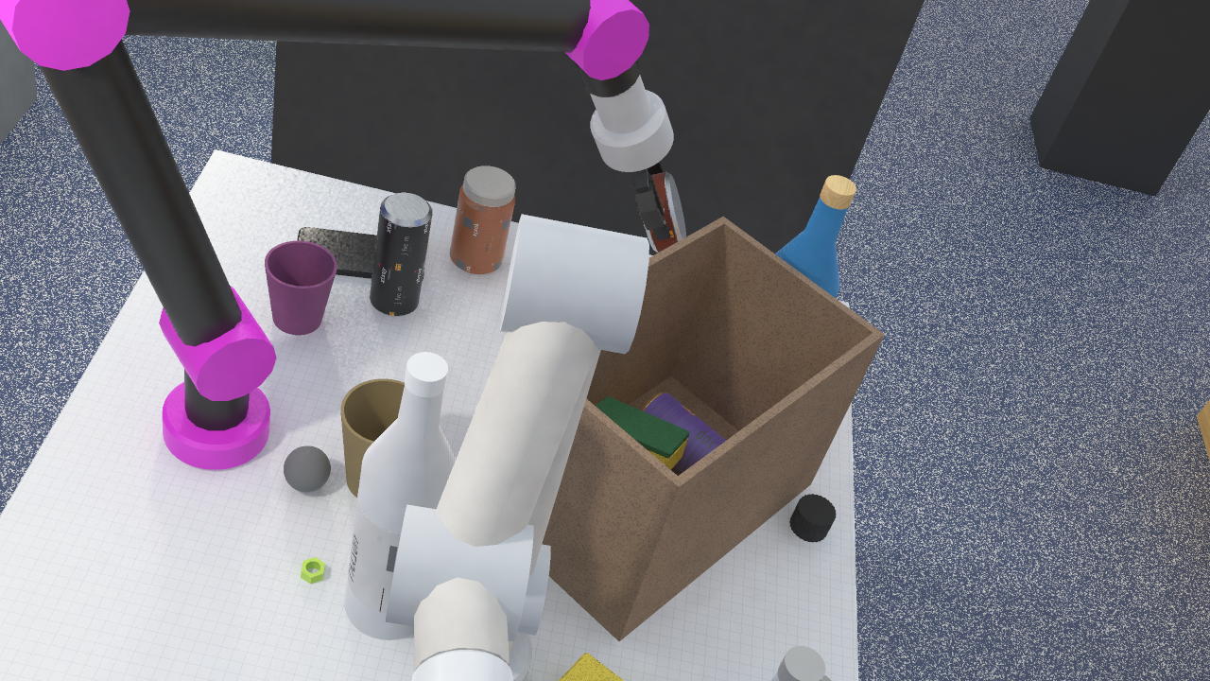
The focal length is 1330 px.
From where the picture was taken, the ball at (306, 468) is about 1.22 m away.
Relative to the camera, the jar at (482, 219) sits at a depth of 1.45 m.
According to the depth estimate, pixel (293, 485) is 1.22 m from the camera.
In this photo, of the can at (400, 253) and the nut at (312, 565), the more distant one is the can.
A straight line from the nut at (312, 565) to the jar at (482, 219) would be 0.44 m long.
